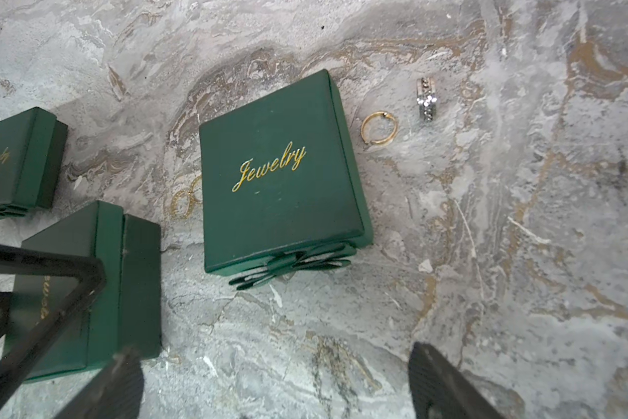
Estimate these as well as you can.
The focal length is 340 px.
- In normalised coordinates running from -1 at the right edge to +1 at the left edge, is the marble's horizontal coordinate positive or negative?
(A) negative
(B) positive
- A
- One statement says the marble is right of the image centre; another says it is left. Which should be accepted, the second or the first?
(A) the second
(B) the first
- B
